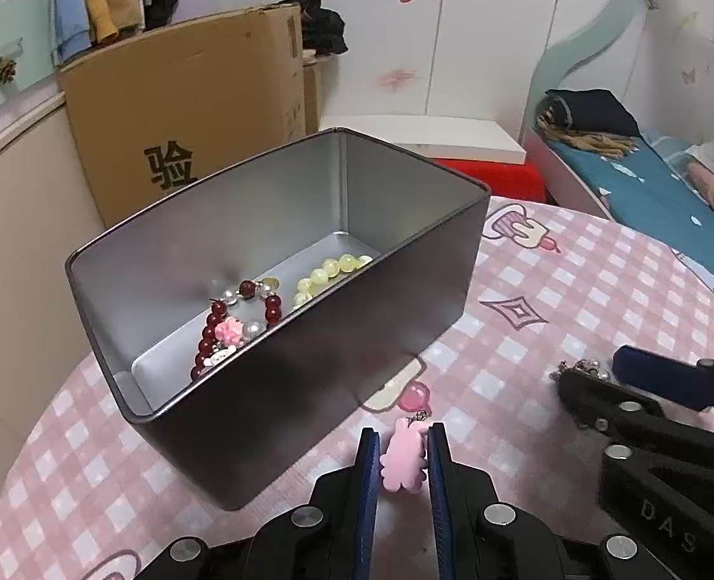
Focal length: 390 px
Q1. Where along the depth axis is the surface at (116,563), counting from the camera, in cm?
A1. 10.0 cm.

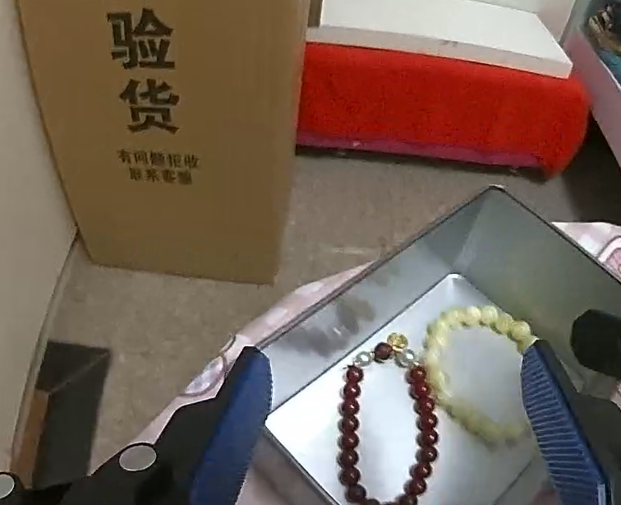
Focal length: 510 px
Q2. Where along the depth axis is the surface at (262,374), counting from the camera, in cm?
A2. 11.7 cm.

